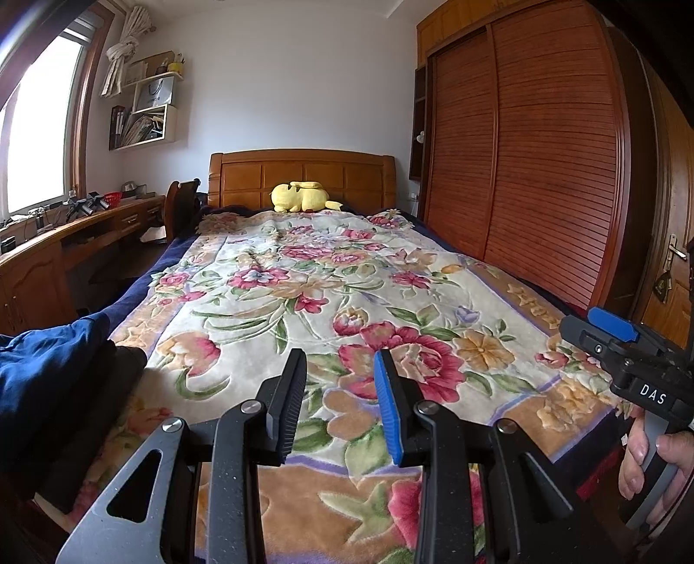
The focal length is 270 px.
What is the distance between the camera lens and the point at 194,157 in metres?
1.63

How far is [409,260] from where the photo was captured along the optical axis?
1.04 m

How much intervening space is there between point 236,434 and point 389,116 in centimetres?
224.6

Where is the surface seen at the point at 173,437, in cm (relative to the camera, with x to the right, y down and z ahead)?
(-5.2, 4.6, 6.4)

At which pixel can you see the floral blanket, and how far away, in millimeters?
(303, 282), 817 millimeters

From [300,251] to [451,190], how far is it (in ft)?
3.10

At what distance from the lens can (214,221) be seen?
143.5cm

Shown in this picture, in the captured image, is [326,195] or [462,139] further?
[326,195]

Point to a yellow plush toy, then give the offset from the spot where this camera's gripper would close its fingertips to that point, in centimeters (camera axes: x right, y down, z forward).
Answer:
[302, 197], offset (-23.2, -61.8, 145.6)

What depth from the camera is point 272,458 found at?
0.227 feet

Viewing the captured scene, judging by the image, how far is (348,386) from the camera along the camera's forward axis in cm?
43.4

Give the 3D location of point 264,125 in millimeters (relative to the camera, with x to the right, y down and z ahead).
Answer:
(-550, -1227, 1652)

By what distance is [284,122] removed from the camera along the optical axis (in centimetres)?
167.4

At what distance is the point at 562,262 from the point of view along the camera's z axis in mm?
688

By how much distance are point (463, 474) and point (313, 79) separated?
2.25 metres

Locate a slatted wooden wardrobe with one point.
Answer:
(519, 152)

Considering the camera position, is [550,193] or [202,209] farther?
[202,209]

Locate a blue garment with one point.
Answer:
[47,368]

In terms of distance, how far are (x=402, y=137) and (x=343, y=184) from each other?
656 mm

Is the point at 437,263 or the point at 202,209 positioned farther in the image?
the point at 202,209

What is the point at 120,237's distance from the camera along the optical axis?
1159 millimetres

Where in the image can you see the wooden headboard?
(303, 174)
